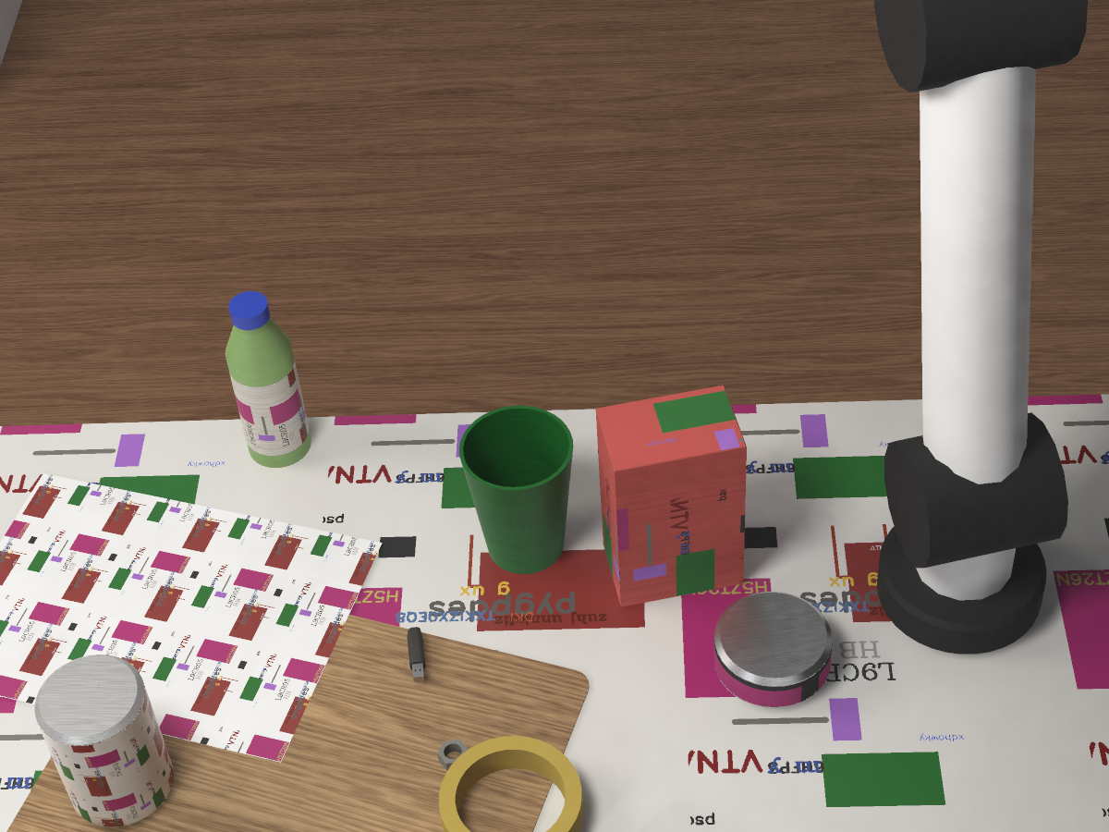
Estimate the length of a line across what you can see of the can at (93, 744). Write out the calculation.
Physical size ≈ 7.3 cm
Edges: (53, 759), (157, 722)
Size in pixels = sqrt((157 - 53)^2 + (759 - 722)^2) = 110 px
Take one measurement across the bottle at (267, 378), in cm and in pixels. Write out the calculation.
Physical size ≈ 5.1 cm
Edges: (233, 386), (297, 372)
Size in pixels = sqrt((297 - 233)^2 + (386 - 372)^2) = 66 px
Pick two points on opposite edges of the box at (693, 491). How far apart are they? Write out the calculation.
Physical size ≈ 11.1 cm
Edges: (601, 509), (745, 482)
Size in pixels = sqrt((745 - 601)^2 + (509 - 482)^2) = 147 px
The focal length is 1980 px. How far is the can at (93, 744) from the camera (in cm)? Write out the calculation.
Distance = focal length * physical size / size in pixels = 1980 * 7.3 / 110 = 131.4 cm
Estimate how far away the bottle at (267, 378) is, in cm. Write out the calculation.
Distance = focal length * physical size / size in pixels = 1980 * 5.1 / 66 = 153.0 cm
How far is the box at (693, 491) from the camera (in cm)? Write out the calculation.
Distance = focal length * physical size / size in pixels = 1980 * 11.1 / 147 = 149.5 cm
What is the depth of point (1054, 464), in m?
1.371
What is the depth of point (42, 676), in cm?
148.4
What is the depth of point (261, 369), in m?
1.537
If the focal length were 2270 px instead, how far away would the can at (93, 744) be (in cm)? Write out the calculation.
Distance = focal length * physical size / size in pixels = 2270 * 7.3 / 110 = 150.6 cm
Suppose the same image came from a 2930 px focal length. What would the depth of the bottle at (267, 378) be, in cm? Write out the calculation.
Distance = focal length * physical size / size in pixels = 2930 * 5.1 / 66 = 226.4 cm
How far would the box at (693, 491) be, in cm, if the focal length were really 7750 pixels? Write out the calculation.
Distance = focal length * physical size / size in pixels = 7750 * 11.1 / 147 = 585.2 cm
